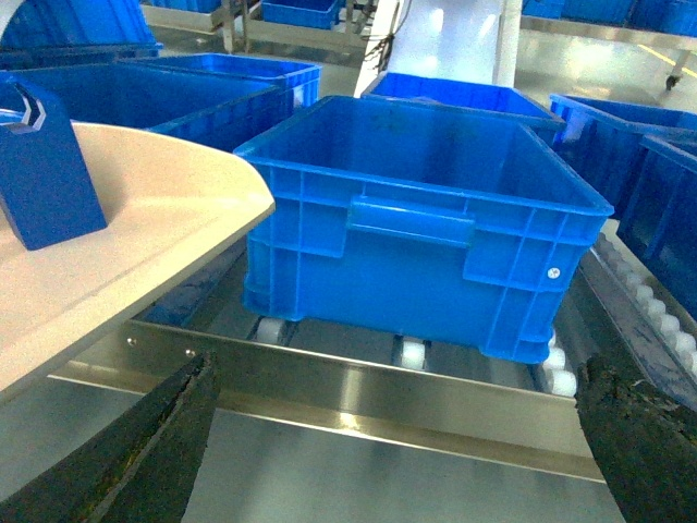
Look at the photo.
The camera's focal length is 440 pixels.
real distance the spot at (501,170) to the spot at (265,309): 0.49 metres.
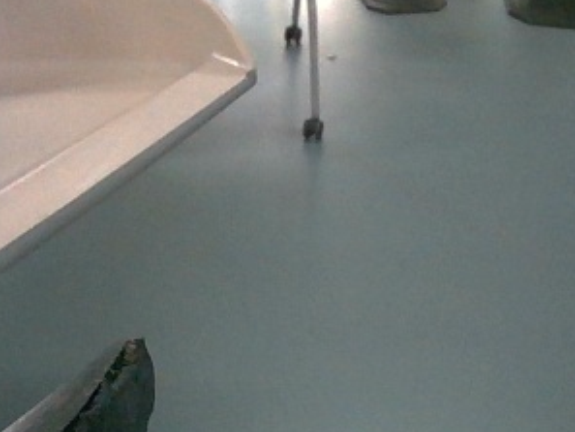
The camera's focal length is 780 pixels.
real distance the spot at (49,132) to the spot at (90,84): 0.03 metres.
